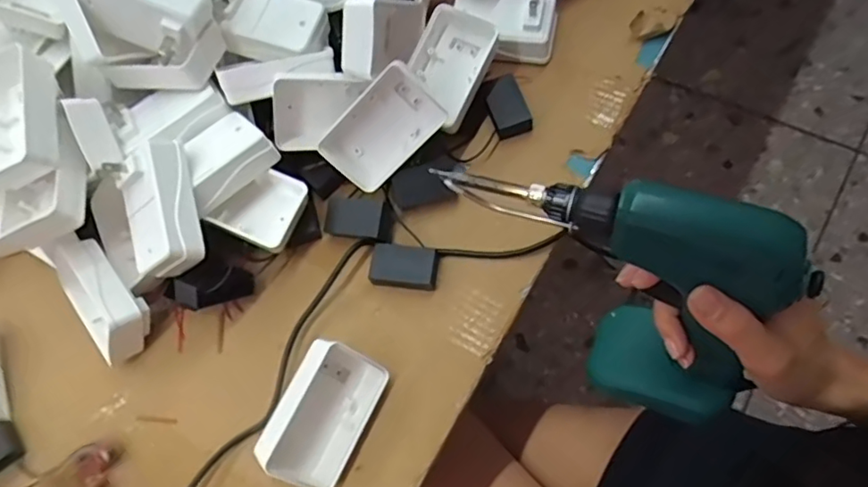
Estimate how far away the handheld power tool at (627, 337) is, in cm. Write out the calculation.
Opposite edges: (449, 187), (824, 274)
Physical span parallel to the image plane ≈ 22.0 cm
Apparent span = √((824 − 449)² + (274 − 187)²) = 385 px
Focal length ≈ 580 px
Distance from the camera = focal length × physical span ÷ apparent span = 580 × 22.0 ÷ 385 = 33.1 cm
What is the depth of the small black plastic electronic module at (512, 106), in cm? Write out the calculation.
Opposite edges: (500, 77), (522, 134)
Physical span parallel to the image plane ≈ 5.0 cm
Apparent span = √((522 − 500)² + (134 − 77)²) = 61 px
Distance from the camera = focal length × physical span ÷ apparent span = 580 × 5.0 ÷ 61 = 47.5 cm
